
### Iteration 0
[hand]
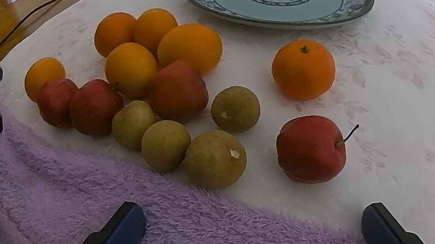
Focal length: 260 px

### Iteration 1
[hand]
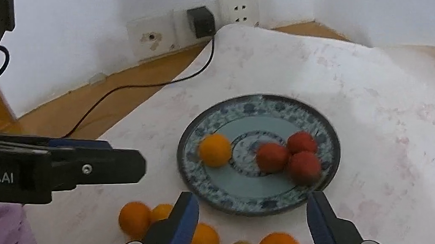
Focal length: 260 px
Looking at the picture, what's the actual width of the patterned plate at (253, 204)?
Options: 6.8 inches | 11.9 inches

6.8 inches

